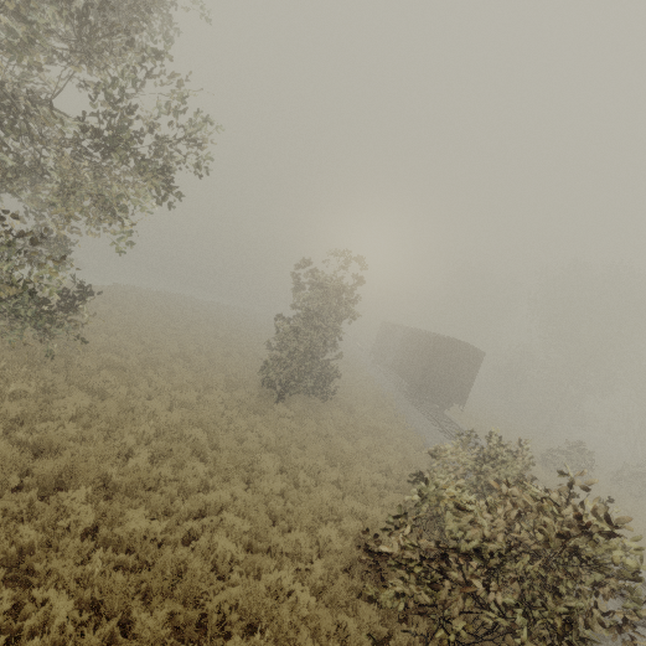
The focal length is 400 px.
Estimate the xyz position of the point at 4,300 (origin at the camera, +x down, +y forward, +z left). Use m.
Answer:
(-0.52, 9.60, 7.90)

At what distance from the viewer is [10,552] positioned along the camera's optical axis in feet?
17.4

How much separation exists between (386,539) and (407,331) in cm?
2391

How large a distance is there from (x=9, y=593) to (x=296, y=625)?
12.9ft

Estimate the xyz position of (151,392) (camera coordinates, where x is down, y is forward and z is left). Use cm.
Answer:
(243, 1331, 591)

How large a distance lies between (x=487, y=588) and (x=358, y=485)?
6439 millimetres

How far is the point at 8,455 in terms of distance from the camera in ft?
22.4

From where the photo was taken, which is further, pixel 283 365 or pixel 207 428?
pixel 283 365

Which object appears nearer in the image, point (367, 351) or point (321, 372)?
point (321, 372)

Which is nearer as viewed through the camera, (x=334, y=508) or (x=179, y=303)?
(x=334, y=508)

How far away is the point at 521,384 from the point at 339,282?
33.0 metres

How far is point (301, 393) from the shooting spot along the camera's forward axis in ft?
62.2

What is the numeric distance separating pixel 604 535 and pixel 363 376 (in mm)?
29214

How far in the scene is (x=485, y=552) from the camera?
5677mm

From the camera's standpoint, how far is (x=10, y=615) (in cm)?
471

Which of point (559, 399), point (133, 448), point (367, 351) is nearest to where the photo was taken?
point (133, 448)

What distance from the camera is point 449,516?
6751mm

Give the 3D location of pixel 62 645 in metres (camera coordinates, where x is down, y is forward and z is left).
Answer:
(3.81, 4.34, 3.08)

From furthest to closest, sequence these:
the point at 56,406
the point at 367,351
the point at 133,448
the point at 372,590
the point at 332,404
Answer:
the point at 367,351, the point at 332,404, the point at 56,406, the point at 133,448, the point at 372,590

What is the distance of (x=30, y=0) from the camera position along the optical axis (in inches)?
279
